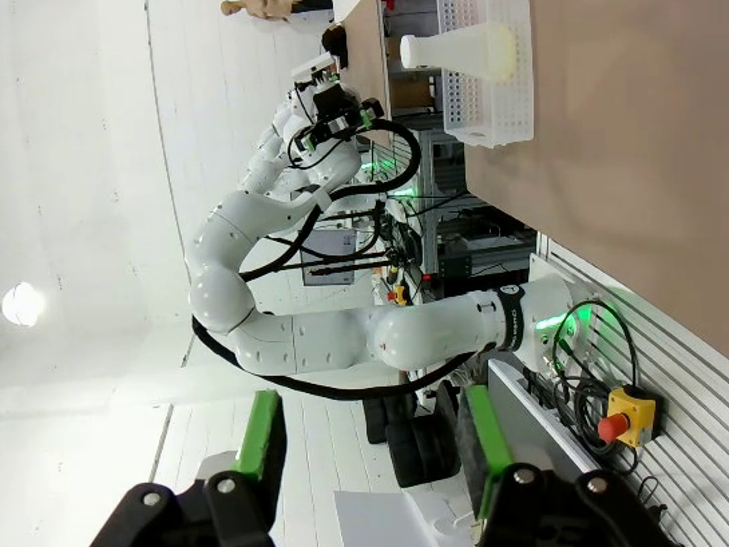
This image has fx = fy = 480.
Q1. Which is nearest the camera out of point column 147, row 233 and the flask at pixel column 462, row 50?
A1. The flask at pixel column 462, row 50 is closer.

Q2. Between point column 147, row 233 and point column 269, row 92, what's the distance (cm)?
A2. Roughly 158.5 centimetres.

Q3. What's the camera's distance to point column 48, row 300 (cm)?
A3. About 385.9 centimetres from the camera.

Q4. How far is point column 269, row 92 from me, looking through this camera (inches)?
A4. 146.4 inches from the camera.

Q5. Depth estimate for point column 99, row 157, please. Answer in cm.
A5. It's 357.0 centimetres away.

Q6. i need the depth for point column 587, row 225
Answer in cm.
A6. About 59.1 centimetres.

